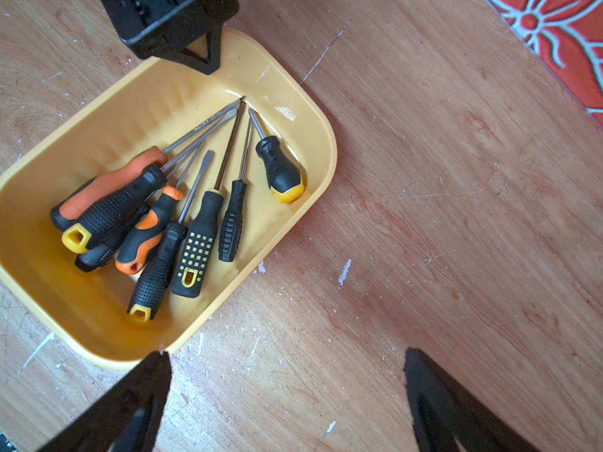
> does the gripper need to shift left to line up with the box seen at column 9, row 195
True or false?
True
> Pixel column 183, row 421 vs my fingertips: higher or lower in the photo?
Lower
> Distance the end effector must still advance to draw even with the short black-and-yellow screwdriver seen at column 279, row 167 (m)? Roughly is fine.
Around 0.19 m
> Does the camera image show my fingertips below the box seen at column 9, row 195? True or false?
True
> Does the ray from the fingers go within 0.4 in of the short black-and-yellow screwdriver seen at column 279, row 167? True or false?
False
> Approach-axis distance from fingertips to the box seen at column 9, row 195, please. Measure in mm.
Around 108 mm
